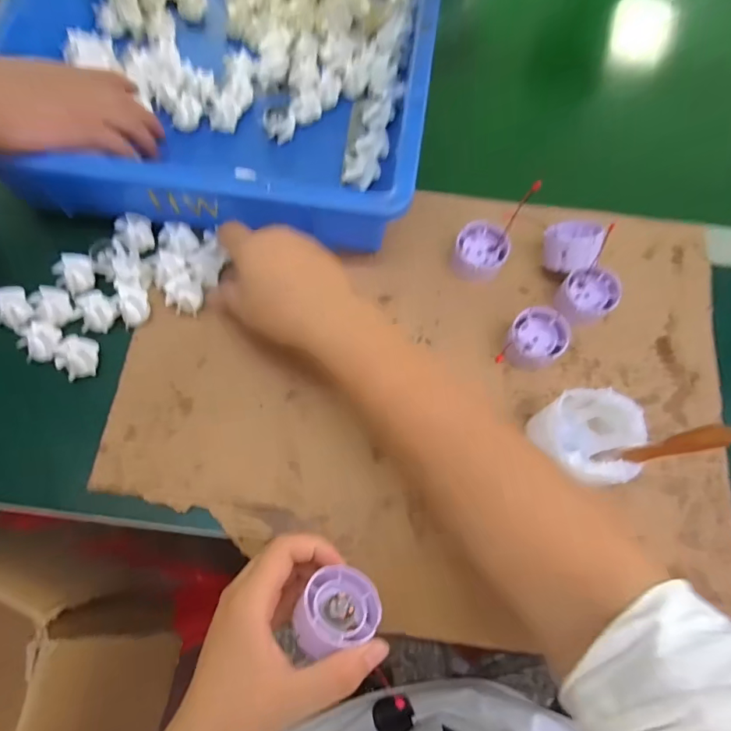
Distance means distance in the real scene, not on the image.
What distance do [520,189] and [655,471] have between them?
980 millimetres

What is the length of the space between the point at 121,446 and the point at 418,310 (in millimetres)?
274

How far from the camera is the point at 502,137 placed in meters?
1.143

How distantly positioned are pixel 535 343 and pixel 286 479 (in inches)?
9.30

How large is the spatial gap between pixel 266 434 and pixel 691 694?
11.60 inches

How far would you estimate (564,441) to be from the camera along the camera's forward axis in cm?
35.8

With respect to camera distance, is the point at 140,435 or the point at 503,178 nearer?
the point at 140,435

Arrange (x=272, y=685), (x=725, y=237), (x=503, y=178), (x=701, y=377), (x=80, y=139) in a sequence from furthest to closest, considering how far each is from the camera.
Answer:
(x=503, y=178)
(x=725, y=237)
(x=701, y=377)
(x=80, y=139)
(x=272, y=685)

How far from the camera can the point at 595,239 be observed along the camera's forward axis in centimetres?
39.4

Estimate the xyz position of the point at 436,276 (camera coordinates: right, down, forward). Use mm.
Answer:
(63, -76, 427)

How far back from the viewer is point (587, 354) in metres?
0.407

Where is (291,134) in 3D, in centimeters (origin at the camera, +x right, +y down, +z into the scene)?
(-7.5, -22.2, 47.4)

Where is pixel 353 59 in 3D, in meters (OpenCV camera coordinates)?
(-0.014, -0.296, 0.486)

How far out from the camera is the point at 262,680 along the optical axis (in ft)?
0.694

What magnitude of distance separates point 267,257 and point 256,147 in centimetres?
20.3

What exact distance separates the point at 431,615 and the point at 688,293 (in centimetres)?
36.6

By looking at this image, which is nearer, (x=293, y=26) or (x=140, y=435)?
(x=140, y=435)

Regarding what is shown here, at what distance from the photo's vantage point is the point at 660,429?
0.384m

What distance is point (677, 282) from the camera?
1.440 ft

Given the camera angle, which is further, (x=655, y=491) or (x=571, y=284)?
(x=571, y=284)

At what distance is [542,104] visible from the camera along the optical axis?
1086mm

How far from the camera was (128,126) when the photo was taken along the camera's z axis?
402mm

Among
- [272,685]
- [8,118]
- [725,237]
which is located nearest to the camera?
[272,685]
